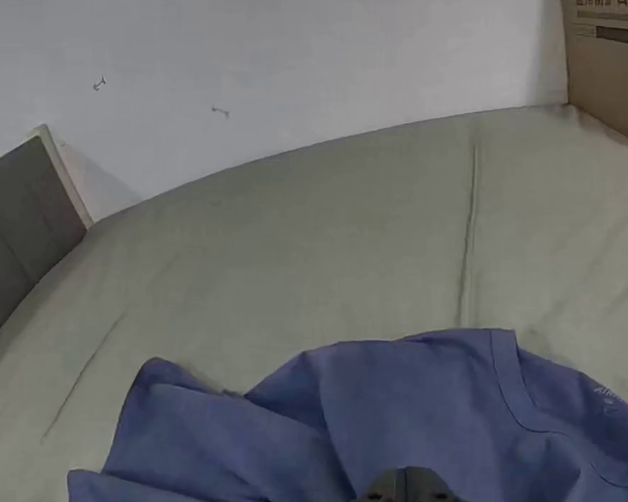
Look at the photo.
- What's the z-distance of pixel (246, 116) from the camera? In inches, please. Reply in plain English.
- Roughly 42.1 in.
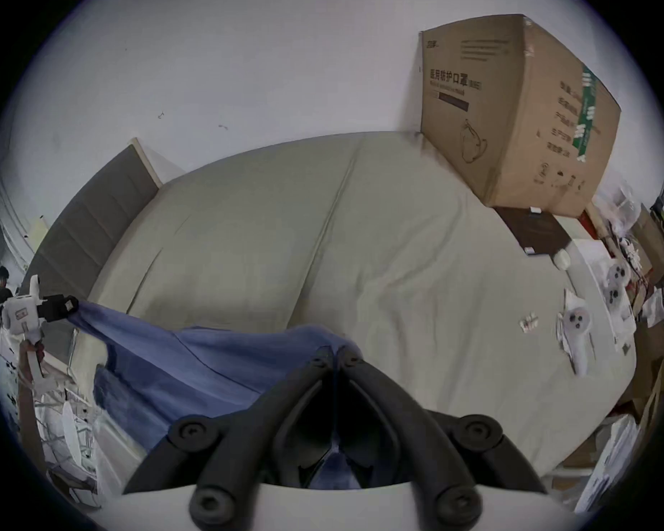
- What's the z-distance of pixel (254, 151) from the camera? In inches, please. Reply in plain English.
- Roughly 32.2 in.
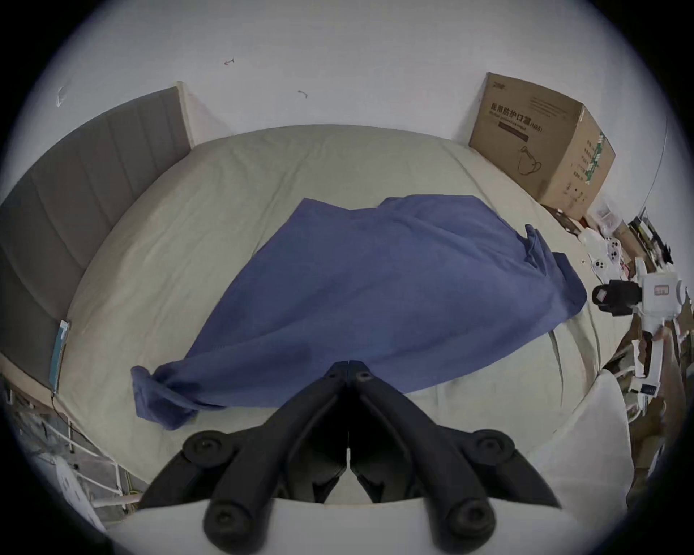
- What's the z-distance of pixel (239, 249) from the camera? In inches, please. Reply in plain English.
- Roughly 10.7 in.
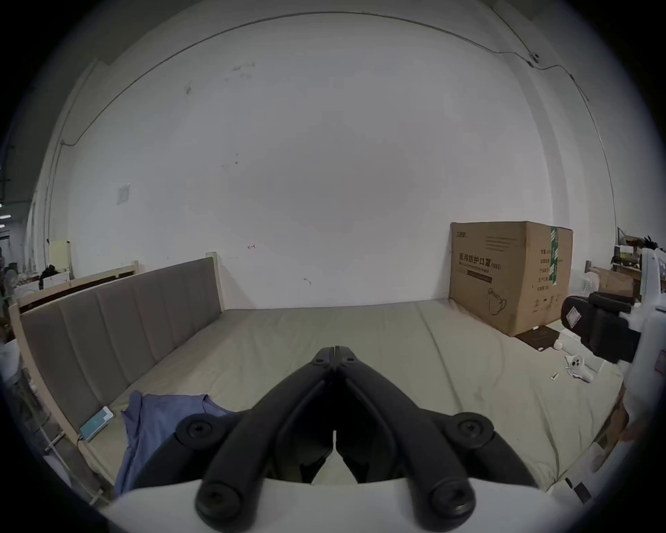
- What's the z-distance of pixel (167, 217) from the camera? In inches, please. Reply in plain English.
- Roughly 41.8 in.
